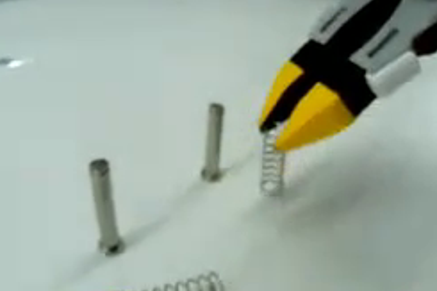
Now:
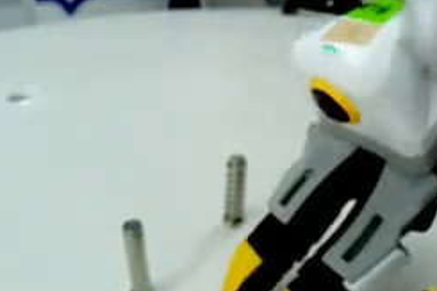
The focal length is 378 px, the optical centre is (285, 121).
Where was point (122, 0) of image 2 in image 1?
out of view
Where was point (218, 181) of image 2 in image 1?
[200, 137]
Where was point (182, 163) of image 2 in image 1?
[164, 120]
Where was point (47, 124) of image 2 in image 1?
[31, 84]
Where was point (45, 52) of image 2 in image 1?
[35, 21]
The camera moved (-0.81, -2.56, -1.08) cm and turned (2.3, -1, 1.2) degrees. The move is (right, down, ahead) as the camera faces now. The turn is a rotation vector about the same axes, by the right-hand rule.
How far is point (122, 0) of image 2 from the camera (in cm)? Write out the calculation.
In image 1: out of view, so can't triangulate
Depth ≈ 233.0 cm
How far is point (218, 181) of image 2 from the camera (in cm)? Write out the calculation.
In image 1: (200, 137)
Lens distortion: small
Without the rotation = (200, 137) rotated by (-2.3, 1, -1.2) degrees = (207, 154)
Disparity in y = 154 − 181 = -27 px
Pixels from centre = 154 − 121 = 33 px
Depth = (focal length × move down − pixels from centre × move ahead) ÷ disparity = (378 × (-2.56) − 33 × (-1.08)) ÷ (-27) = (-967.68 − (-35.64)) ÷ (-27) = -932.04 ÷ (-27) = 34.5 cm
